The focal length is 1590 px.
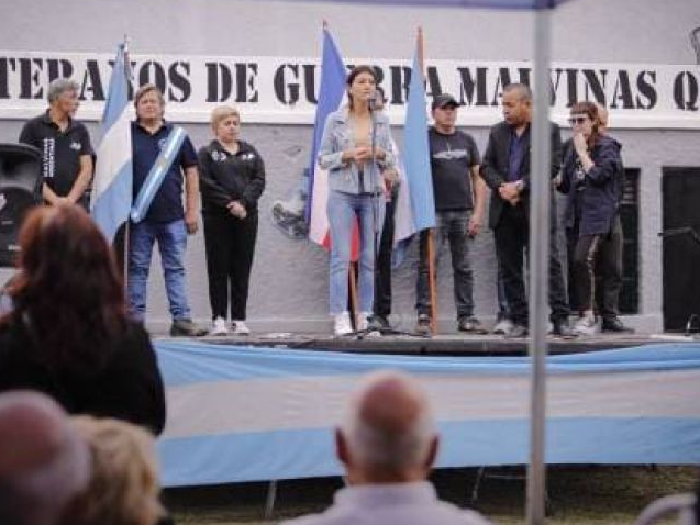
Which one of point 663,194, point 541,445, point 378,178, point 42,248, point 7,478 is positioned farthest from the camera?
point 663,194

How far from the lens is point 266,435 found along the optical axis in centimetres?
980

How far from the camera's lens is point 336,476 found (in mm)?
10296

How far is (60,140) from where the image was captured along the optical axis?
11.5m

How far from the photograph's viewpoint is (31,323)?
4.56m

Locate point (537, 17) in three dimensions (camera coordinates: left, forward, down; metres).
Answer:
(-0.67, 5.65, -0.87)

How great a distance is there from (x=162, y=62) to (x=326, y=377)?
4599mm

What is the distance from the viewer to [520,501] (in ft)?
36.1

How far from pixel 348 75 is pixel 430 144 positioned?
35.8 inches

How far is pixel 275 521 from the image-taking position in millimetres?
10217

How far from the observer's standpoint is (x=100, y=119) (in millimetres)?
13294

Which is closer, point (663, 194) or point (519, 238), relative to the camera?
point (519, 238)

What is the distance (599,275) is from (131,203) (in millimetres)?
3756

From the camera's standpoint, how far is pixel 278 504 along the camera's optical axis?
10858mm

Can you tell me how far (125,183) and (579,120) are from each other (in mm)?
3505

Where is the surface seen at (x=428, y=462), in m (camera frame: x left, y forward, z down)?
(-0.18, 3.75, 0.47)

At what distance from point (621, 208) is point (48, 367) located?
10.3 meters

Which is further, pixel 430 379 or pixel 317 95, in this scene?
pixel 317 95

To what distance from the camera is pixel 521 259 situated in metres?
12.0

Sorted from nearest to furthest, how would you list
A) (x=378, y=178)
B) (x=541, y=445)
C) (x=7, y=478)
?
(x=7, y=478), (x=541, y=445), (x=378, y=178)

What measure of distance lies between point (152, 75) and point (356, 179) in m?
2.53

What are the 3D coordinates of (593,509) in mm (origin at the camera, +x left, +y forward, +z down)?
(-1663, 10865, 1682)

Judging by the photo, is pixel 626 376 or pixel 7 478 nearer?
pixel 7 478
